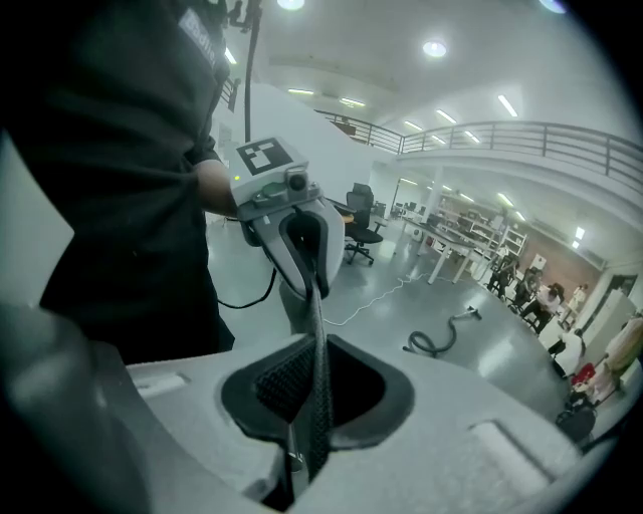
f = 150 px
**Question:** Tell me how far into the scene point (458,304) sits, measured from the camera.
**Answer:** Somewhere near 171cm.

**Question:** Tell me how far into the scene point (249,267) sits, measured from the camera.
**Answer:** Somewhere near 184cm.

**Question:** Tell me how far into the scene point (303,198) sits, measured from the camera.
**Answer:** Somewhere near 17cm.

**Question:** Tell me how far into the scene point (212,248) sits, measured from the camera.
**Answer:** Somewhere near 207cm.

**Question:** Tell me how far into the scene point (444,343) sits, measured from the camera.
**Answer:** Somewhere near 114cm.

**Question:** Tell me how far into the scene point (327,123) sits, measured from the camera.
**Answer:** Somewhere near 312cm.

